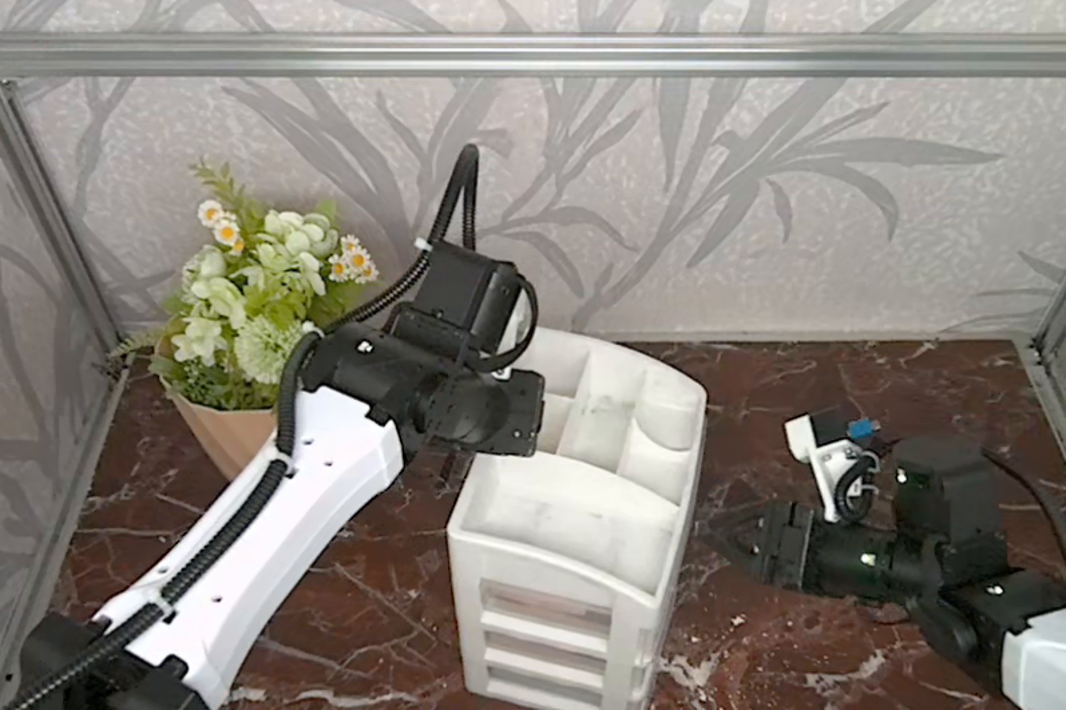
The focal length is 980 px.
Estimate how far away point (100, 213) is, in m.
1.120
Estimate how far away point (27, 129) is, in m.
1.020
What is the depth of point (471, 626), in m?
0.837
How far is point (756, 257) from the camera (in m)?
1.189
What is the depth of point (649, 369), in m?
0.873
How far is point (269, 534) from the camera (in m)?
0.506
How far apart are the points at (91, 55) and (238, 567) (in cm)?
68.7
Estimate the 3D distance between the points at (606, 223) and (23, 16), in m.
0.627
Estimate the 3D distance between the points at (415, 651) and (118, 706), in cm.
46.2
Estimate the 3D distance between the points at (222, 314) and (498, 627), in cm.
35.9
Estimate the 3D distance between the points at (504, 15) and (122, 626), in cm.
71.2
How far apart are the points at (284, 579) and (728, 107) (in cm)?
74.2
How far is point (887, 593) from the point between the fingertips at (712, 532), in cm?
15.5
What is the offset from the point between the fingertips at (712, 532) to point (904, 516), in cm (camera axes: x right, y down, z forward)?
11.0, -2.6, -13.7
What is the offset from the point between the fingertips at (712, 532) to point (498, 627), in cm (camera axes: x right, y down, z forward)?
-18.0, 8.2, 1.3
